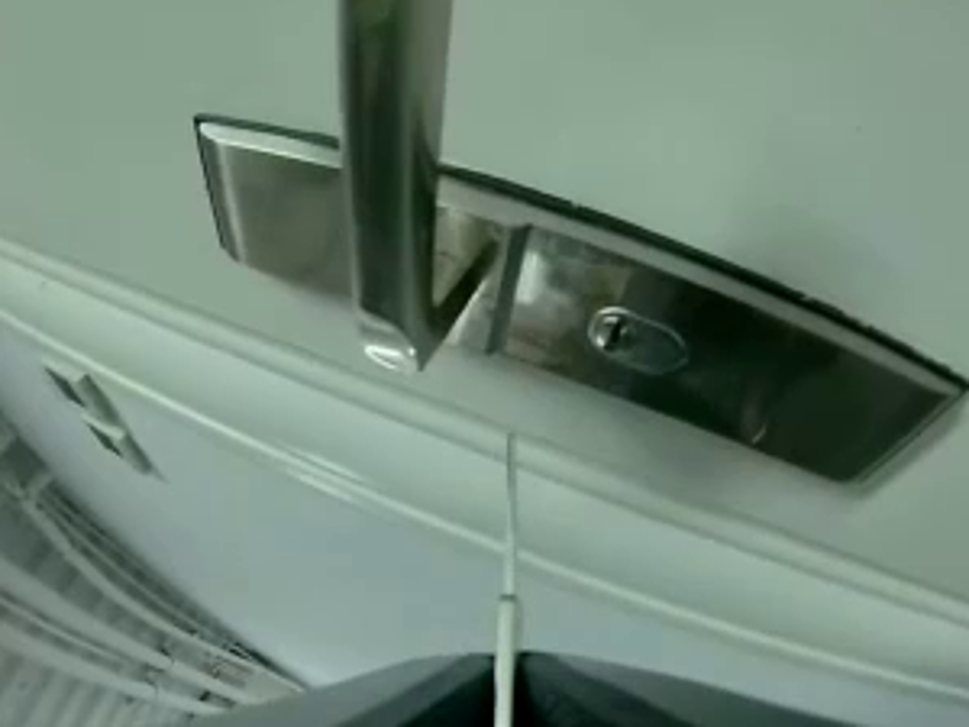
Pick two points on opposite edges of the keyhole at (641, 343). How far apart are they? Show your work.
Physical size ≈ 3.9 cm
Edge pixels: (591, 318), (683, 364)
Apparent size = √((683 - 591)² + (364 - 318)²) = 103 px
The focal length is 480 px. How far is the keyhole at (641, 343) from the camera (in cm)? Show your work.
Distance = focal length × physical size / apparent size = 480 × 3.9 / 103 = 18.2 cm
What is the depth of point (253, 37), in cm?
14.0
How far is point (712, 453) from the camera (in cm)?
22.5
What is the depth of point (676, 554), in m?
0.286
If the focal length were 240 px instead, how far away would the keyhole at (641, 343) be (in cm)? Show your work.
Distance = focal length × physical size / apparent size = 240 × 3.9 / 103 = 9.1 cm
